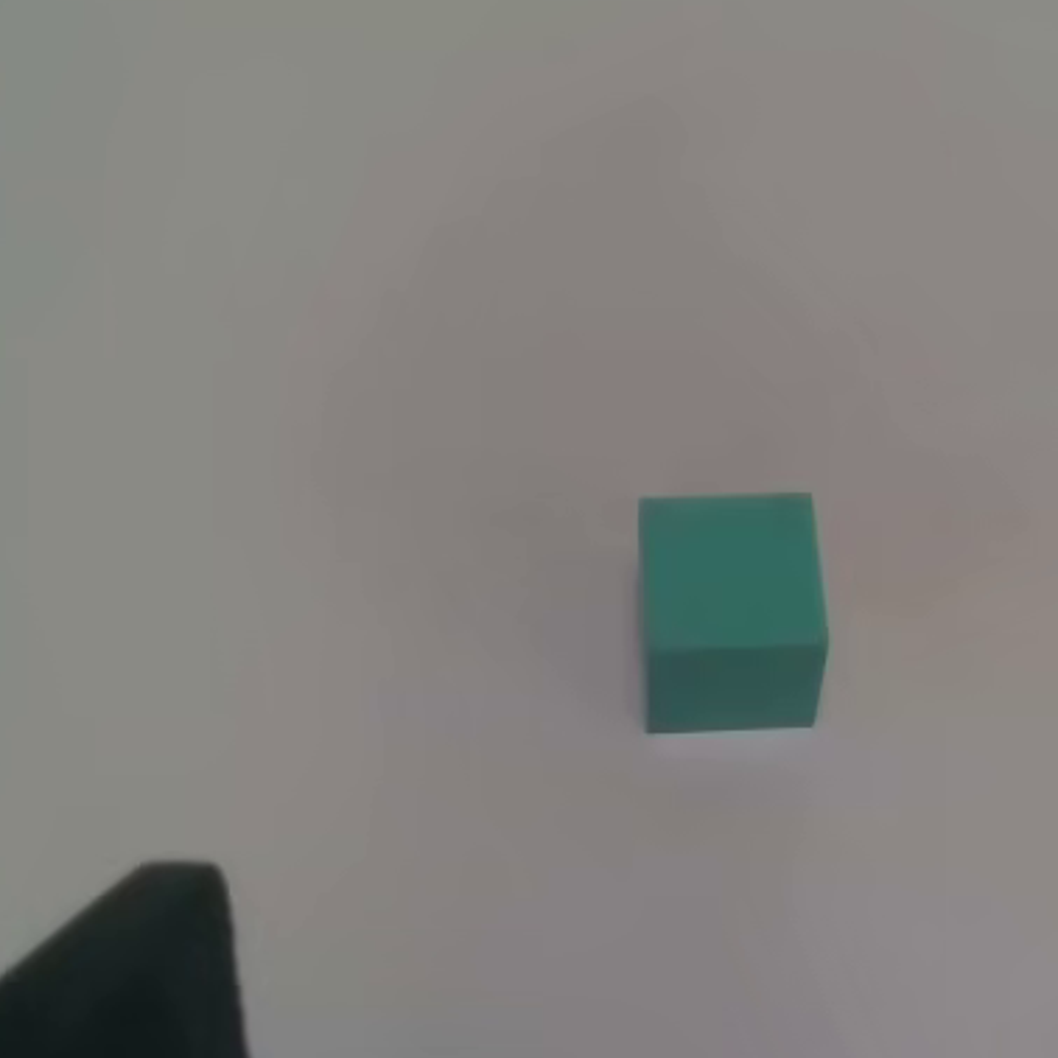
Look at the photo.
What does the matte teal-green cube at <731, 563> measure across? Roughly 3.5 centimeters
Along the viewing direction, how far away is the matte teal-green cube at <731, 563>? Roughly 33.7 centimeters
